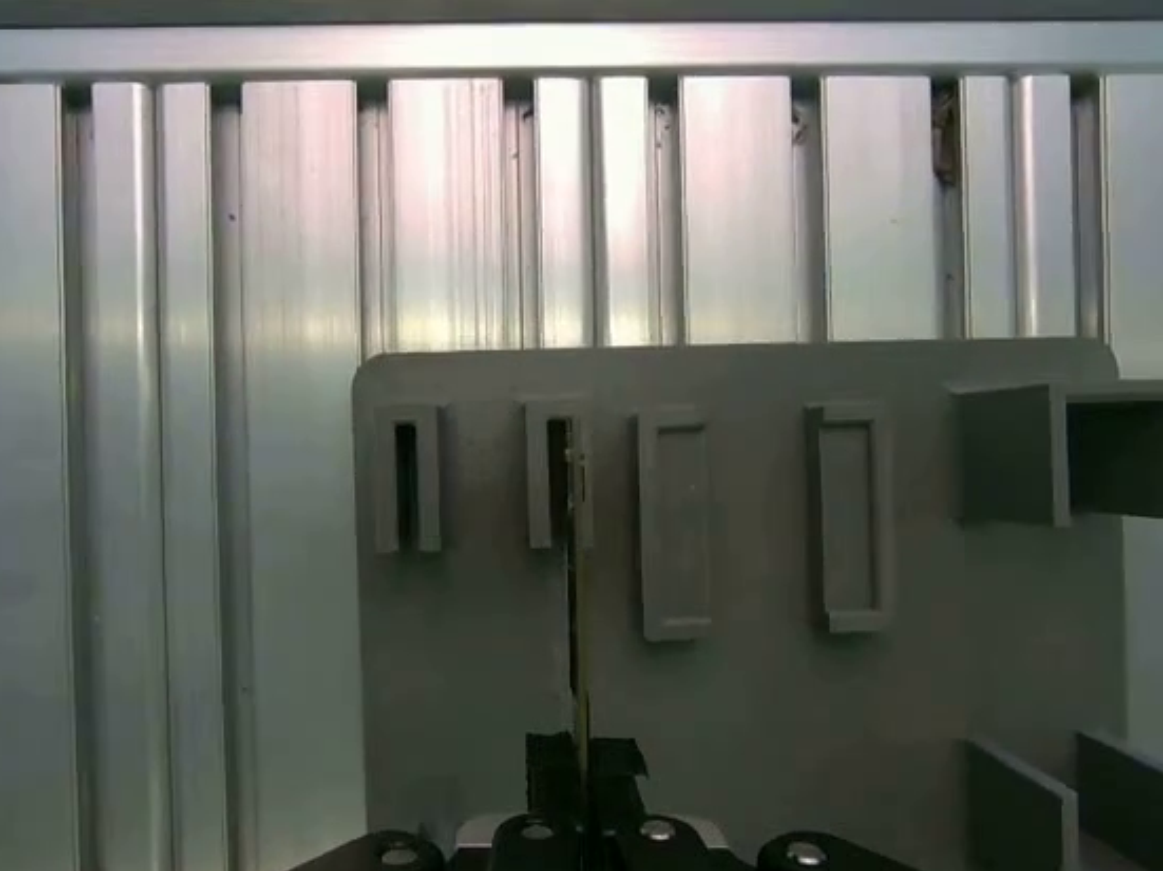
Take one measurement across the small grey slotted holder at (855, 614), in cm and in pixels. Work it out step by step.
Actual size: about 20.5 cm
Opposite edges: (364, 637), (1121, 637)
Apparent size = 1121 - 364 = 757 px
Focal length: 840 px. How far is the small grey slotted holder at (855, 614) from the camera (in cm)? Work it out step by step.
Distance from the camera = focal length * actual size / apparent size = 840 * 20.5 / 757 = 22.7 cm
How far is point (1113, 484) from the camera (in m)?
0.21
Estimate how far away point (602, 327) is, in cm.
22.9
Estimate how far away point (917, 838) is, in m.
0.22
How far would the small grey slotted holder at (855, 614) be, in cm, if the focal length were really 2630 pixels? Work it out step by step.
Distance from the camera = focal length * actual size / apparent size = 2630 * 20.5 / 757 = 71.2 cm
